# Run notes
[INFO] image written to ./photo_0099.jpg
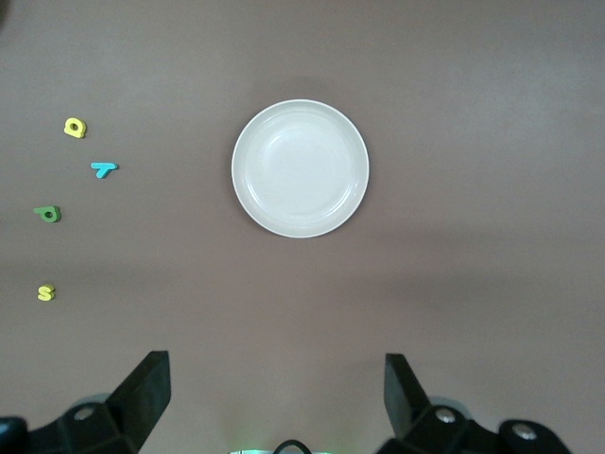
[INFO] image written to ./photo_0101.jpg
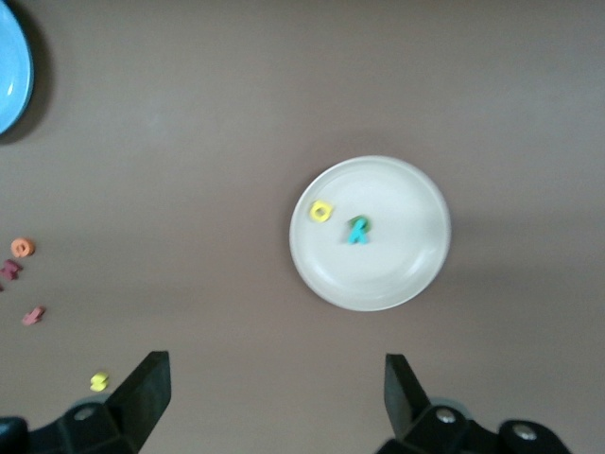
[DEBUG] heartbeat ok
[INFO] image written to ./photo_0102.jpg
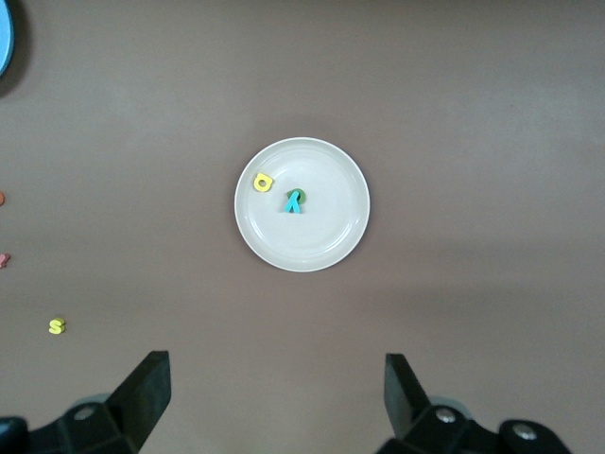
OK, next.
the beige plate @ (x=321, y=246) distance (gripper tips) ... 40.4 centimeters
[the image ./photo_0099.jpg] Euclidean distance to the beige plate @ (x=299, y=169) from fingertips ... 41.0 centimeters
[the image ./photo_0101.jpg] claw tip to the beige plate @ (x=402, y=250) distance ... 34.8 centimeters
